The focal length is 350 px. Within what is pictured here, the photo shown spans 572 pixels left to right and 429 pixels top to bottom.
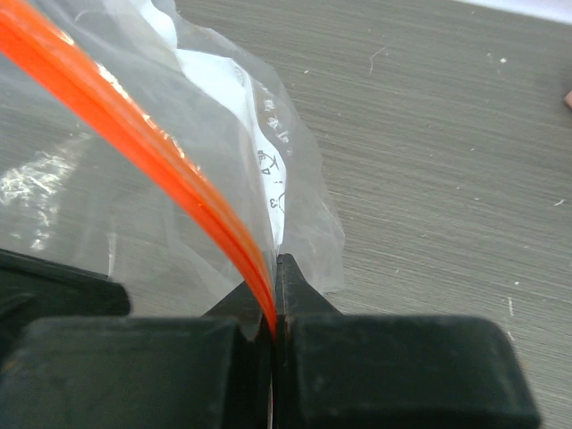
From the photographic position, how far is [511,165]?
1.256ft

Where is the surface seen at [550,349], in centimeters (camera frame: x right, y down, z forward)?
(23.3, 11.4, 30.1)

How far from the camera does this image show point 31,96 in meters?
0.39

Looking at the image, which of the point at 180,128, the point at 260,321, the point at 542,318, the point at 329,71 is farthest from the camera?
the point at 329,71

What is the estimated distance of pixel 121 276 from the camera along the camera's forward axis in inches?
12.57

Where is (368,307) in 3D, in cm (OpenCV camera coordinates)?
(7.8, 7.9, 31.2)

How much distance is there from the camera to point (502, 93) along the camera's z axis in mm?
429

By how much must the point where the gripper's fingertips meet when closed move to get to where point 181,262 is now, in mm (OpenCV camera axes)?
(-91, 23, 181)

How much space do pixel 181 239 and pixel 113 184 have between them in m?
0.09

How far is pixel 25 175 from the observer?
1.172 ft

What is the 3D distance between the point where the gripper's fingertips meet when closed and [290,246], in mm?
185

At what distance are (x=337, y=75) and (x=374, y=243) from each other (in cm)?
22.3

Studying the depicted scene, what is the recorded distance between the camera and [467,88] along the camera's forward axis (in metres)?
0.43

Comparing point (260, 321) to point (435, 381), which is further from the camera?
point (260, 321)

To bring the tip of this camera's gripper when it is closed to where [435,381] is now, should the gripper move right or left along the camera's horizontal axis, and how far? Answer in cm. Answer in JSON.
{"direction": "right", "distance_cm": 1.6}

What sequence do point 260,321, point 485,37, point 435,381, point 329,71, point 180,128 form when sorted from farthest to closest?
1. point 485,37
2. point 329,71
3. point 180,128
4. point 260,321
5. point 435,381

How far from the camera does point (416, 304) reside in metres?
0.31

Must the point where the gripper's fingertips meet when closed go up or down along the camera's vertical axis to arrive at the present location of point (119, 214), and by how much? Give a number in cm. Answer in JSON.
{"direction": "up", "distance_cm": 2.2}

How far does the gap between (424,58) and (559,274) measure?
29.8cm

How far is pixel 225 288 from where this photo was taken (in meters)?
0.33

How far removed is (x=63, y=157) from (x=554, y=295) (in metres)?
0.50

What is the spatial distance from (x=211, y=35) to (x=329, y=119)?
7.87 inches

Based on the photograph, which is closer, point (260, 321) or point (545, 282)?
point (260, 321)

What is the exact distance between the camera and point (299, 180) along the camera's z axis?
0.36 m

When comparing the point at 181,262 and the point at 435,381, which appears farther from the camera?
the point at 181,262

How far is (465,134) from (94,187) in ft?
1.34

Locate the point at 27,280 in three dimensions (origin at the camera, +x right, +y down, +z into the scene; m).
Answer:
(-0.081, 0.020, 0.111)
